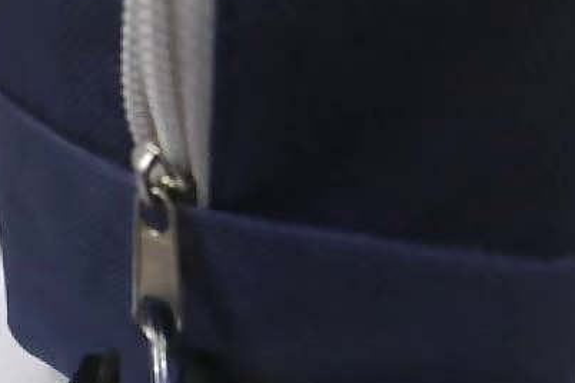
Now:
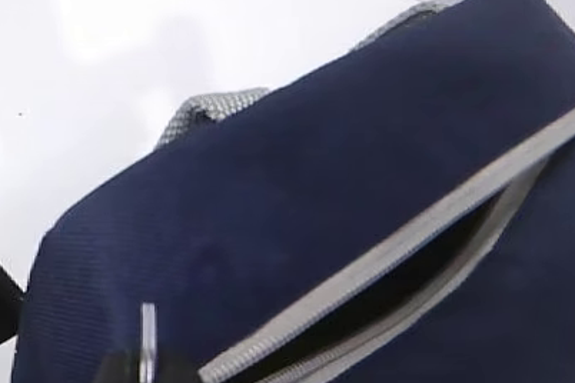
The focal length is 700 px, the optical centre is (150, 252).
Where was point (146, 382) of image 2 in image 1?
on the gripper
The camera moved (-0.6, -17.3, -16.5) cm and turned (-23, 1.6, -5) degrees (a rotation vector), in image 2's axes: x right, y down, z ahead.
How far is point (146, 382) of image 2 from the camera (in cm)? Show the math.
Match in image 1: it moves with the camera, so can't triangulate
Depth by eye ≈ 10.6 cm
